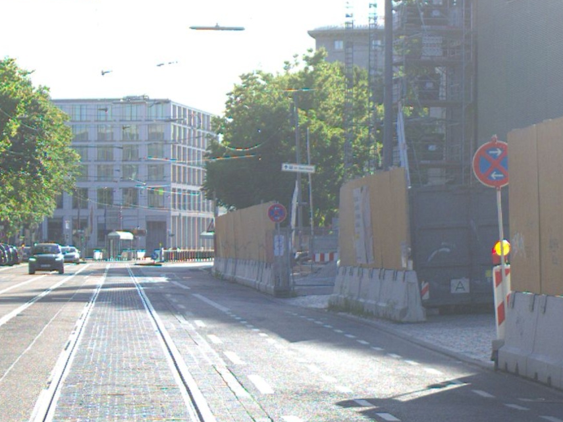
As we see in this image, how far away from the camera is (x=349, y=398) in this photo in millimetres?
22842

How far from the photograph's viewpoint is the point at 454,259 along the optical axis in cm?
4712

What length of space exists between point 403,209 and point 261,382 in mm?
22374

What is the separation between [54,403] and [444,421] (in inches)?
154

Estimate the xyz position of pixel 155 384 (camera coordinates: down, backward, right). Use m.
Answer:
(1.86, -24.28, -1.35)

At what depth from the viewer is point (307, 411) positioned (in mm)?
20703

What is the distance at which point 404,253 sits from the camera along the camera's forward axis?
47594 mm

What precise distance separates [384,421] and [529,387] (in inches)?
253

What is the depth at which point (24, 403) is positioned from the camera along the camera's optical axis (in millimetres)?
21232

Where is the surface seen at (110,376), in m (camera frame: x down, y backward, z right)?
(1.86, -25.42, -1.93)

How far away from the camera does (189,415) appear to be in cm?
2028

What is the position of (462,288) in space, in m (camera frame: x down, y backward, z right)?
(1.60, -47.05, 3.75)

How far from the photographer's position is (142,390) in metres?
23.1

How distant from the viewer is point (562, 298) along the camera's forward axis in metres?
26.9

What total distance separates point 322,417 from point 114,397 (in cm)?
290

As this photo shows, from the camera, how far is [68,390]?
919 inches
